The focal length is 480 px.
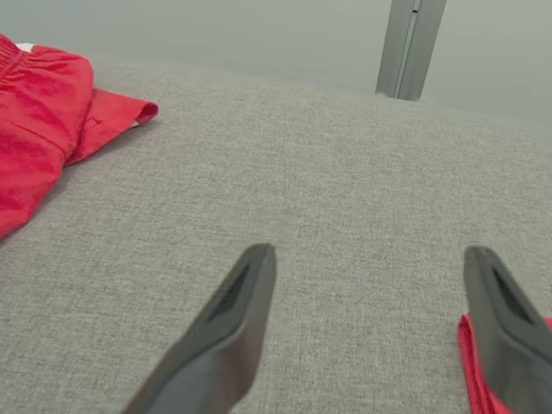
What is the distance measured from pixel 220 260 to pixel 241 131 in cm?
12.6

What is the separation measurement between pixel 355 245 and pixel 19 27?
725 mm

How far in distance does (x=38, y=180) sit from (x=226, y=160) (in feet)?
0.323

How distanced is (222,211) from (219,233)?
1.9 centimetres

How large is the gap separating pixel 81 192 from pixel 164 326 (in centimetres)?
10.2

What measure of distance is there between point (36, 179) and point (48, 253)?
0.149 feet

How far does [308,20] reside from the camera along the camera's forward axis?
703 mm

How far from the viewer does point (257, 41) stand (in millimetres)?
729

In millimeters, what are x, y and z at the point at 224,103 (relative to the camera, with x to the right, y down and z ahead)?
(-36, -76, 363)

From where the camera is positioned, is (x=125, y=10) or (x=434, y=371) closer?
(x=434, y=371)

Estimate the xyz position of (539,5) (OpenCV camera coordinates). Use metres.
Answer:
(0.380, -0.295, 0.638)

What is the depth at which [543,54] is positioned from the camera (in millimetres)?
674

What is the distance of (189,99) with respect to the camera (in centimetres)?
36.7

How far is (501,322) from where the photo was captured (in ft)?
0.246

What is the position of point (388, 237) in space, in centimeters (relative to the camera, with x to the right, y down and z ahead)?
(6.0, 1.6, 24.6)

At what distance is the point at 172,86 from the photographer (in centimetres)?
38.5

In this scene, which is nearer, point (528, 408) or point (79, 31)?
point (528, 408)

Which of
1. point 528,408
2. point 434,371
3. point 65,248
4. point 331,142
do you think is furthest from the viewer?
point 331,142

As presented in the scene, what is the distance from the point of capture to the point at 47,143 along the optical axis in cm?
26.7

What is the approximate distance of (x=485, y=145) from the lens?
0.346 meters

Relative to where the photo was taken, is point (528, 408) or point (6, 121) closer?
point (528, 408)

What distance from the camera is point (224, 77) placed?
41.4cm

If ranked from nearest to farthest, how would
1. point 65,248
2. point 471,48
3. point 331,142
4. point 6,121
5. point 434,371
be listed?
point 434,371
point 65,248
point 6,121
point 331,142
point 471,48
